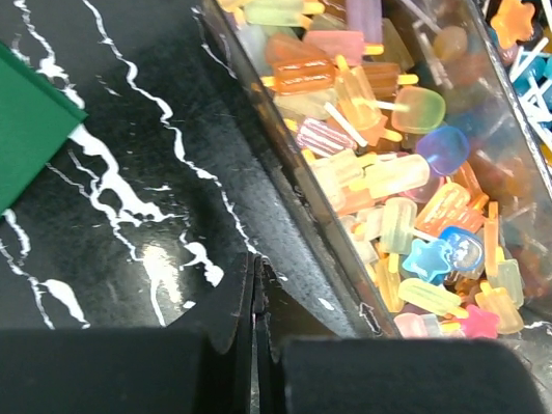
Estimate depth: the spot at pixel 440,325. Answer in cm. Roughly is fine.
It's 20 cm away.
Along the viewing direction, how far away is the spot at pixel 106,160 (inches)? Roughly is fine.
About 8 in from the camera.
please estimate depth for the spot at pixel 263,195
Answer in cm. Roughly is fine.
I'd estimate 20 cm.
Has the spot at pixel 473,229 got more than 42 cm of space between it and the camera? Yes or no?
no
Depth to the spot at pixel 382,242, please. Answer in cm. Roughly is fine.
Its depth is about 19 cm.
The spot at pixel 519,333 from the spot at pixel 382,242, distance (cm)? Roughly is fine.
Roughly 10 cm in a straight line.
